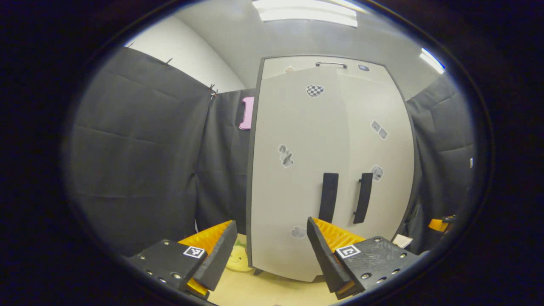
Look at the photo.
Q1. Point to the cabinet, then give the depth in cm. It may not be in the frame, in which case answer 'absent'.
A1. (331, 170), 31cm

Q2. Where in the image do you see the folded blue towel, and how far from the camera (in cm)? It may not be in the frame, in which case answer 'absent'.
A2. absent

